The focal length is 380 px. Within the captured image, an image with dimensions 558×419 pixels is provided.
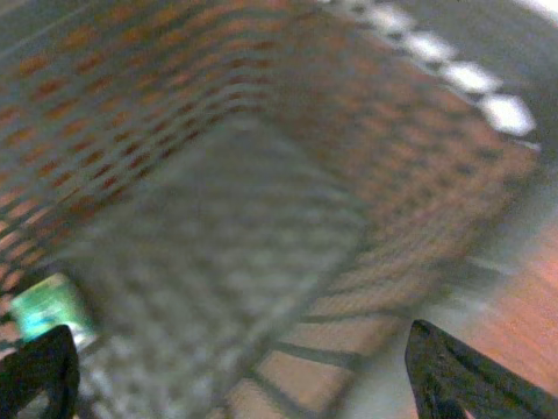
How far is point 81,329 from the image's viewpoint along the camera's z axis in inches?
13.53

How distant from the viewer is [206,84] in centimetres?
38.6

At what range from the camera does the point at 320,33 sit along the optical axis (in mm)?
329

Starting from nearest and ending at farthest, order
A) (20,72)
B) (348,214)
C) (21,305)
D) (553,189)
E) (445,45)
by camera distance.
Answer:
1. (553,189)
2. (20,72)
3. (445,45)
4. (21,305)
5. (348,214)

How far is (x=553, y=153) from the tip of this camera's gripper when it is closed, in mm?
202

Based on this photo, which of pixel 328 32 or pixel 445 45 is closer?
pixel 445 45

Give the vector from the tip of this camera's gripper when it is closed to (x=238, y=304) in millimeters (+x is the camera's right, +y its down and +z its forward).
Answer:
(-33, 65, 299)

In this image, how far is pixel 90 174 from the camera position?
13.53 inches

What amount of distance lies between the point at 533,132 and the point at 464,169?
0.220 ft

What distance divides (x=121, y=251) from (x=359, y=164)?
271 millimetres

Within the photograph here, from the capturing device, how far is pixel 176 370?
1.190 feet

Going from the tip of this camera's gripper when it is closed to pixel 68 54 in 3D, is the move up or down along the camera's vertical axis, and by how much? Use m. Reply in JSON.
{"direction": "up", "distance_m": 0.142}

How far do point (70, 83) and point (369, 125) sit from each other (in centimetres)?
25.5

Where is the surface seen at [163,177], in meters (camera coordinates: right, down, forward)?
(-0.135, -0.037, 0.428)

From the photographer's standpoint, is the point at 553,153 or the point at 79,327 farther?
the point at 79,327

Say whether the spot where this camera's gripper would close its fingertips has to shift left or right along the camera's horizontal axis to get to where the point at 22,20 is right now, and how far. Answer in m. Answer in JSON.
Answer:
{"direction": "left", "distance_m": 0.143}

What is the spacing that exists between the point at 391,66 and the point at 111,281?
0.334 meters

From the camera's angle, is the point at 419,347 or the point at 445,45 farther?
the point at 445,45

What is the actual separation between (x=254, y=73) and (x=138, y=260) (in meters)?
0.237

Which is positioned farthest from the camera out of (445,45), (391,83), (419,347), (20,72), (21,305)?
(21,305)

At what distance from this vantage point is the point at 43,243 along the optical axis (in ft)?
1.171

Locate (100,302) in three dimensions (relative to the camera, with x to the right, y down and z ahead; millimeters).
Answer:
(-186, 96, 376)

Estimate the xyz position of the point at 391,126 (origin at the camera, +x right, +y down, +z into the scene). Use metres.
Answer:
(0.097, -0.073, 0.340)

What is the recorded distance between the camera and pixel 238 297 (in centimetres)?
39.6

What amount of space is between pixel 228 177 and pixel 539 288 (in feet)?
1.303

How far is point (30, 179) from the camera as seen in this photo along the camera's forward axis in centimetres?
29.4

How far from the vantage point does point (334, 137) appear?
0.405 metres
